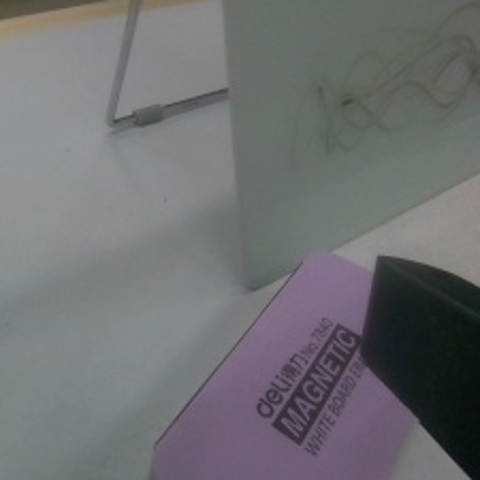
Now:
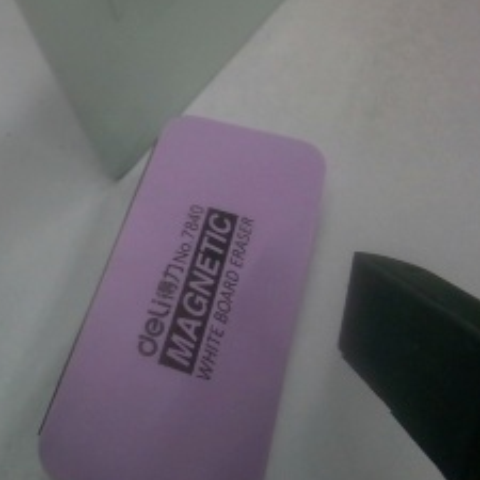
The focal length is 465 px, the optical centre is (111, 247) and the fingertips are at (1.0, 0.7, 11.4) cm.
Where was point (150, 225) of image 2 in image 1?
[284, 320]
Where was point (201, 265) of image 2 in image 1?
[324, 364]
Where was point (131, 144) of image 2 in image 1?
[274, 264]
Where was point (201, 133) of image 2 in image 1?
[340, 269]
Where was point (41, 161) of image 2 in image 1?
[191, 257]
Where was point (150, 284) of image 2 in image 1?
[276, 364]
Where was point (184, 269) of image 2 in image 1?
[308, 362]
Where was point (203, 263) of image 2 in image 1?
[326, 363]
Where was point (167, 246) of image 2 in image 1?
[296, 340]
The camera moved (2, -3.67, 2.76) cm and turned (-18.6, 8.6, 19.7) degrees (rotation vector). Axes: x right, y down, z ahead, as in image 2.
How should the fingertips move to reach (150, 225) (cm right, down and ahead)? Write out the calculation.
Same point in image 1: (284, 320)
Lens distortion: small
With the camera's turn undone = (284, 320) rotated by (18.6, -8.6, -19.7) degrees = (200, 121)
Shift in y = 121 − 225 = -104 px
Pixels from centre = 121 − 247 = -126 px
Depth = (focal length × move down − pixels from centre × move ahead) ÷ shift = (465 × (-3.67) − (-126) × 2.76) ÷ (-104) = (-1706.55 − (-347.76)) ÷ (-104) = -1358.79 ÷ (-104) = 13.1 cm
Right of the camera = (x − centre x) × depth ÷ focal length = (150 − 111) × 13.1 ÷ 465 = 1.1 cm
Down from the camera = (y − centre y) × depth ÷ focal length = (225 − 247) × 13.1 ÷ 465 = -0.6 cm
From the fingertips = (right, down, depth) − fingertips = (1.1, -0.6, 13.1) − (1.0, 0.7, 11.4) = (0.1, -1.3, 1.7) cm
Would the fingertips close on that exact spot? no
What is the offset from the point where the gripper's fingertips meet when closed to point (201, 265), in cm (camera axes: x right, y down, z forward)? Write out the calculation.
Same point in image 1: (324, 364)
Lens distortion: small
With the camera's turn undone = (324, 364) rotated by (18.6, -8.6, -19.7) degrees = (244, 149)
Shift in y = 149 − 265 = -116 px
Pixels from centre = 149 − 247 = -98 px
Depth = (focal length × move down − pixels from centre × move ahead) ÷ shift = (465 × (-3.67) − (-98) × 2.76) ÷ (-116) = (-1706.55 − (-270.48)) ÷ (-116) = -1436.07 ÷ (-116) = 12.4 cm
Right of the camera = (x − centre x) × depth ÷ focal length = (201 − 111) × 12.4 ÷ 465 = 2.4 cm
Down from the camera = (y − centre y) × depth ÷ focal length = (265 − 247) × 12.4 ÷ 465 = 0.5 cm
From the fingertips = (right, down, depth) − fingertips = (2.4, 0.5, 12.4) − (1.0, 0.7, 11.4) = (1.4, -0.2, 1.0) cm
Would the fingertips close on that exact spot? maybe
